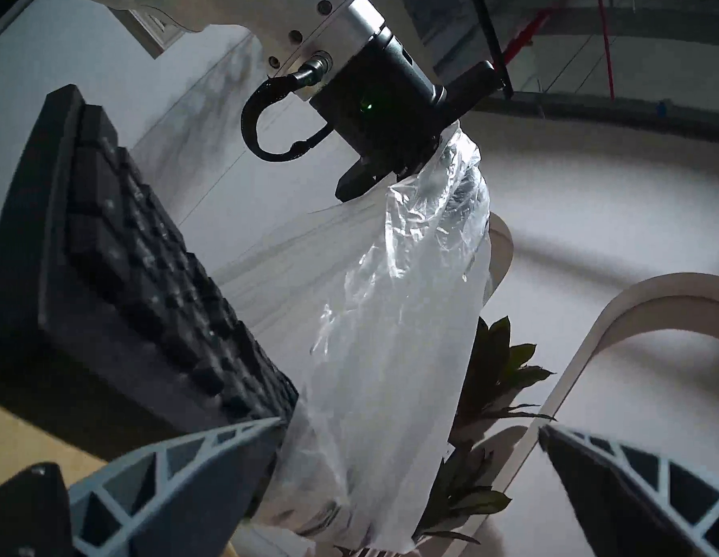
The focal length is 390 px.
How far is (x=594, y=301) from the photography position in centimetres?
152.0

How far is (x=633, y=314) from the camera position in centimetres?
157.5

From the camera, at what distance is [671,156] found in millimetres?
1727

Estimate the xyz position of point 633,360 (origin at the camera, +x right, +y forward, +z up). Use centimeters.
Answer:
(115.8, 146.5, -33.7)

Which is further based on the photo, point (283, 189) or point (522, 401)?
point (283, 189)

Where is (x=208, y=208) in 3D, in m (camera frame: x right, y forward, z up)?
(-0.792, 2.111, 0.369)

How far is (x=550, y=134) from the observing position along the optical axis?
227.2cm

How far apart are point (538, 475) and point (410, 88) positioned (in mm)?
1632

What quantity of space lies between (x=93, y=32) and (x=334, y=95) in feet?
6.602

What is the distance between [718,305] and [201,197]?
2.505 m

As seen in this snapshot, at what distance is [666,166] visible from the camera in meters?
1.712

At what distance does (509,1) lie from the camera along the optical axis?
384.7 cm

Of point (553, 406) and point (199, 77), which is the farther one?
point (199, 77)

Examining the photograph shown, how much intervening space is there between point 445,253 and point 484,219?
0.216 feet

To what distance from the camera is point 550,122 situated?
2342 millimetres

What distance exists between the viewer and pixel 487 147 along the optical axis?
248.5 centimetres

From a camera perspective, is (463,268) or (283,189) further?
(283,189)

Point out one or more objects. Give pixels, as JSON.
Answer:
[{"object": "wrapping", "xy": [403, 307]}]
